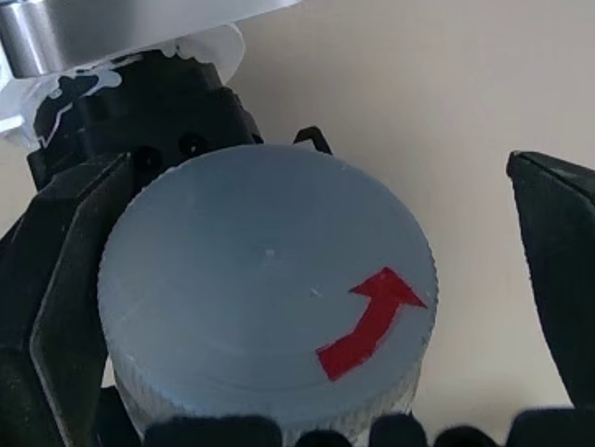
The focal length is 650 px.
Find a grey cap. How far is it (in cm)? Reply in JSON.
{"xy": [271, 279], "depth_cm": 8.9}
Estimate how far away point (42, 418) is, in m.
0.078
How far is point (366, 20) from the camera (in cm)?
40.4
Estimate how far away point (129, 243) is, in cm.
9.3
